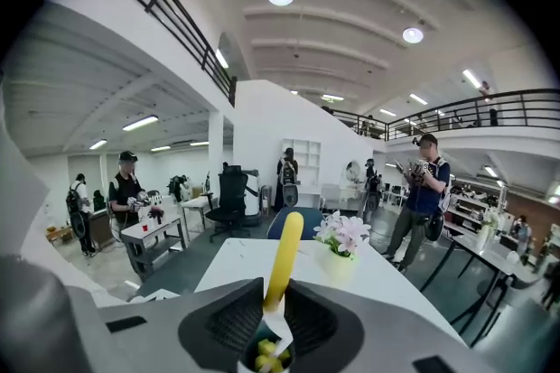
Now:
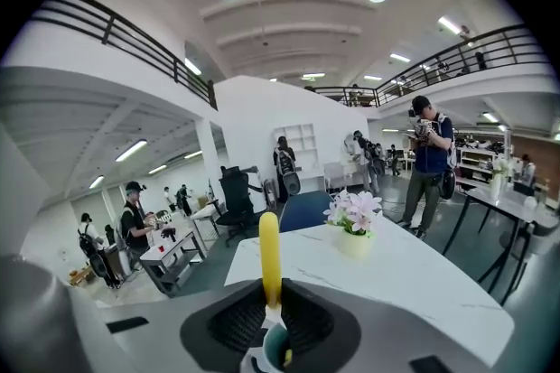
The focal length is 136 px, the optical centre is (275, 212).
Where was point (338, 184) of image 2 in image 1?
[332, 206]
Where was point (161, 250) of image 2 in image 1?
[144, 229]
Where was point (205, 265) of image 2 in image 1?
[184, 255]
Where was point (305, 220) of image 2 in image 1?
hidden
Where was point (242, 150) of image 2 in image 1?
[248, 151]
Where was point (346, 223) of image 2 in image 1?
[333, 243]
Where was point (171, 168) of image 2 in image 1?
[174, 151]
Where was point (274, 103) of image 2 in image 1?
[289, 114]
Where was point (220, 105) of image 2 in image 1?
[238, 103]
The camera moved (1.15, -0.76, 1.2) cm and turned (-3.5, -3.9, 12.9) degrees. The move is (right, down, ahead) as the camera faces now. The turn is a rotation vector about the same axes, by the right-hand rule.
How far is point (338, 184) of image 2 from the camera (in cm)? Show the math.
Match in image 1: (332, 206)
Lens distortion: small
Corrected for the turn = (332, 206) rotated by (3.5, 3.9, -12.9) degrees = (340, 183)
Disparity in x = 340 - 338 = 2 px, too small to triangulate
Depth ≈ 294.5 cm
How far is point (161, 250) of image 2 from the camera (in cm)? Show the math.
Match in image 1: (144, 229)
Lens distortion: too large to triangulate
Depth ≈ 121.2 cm
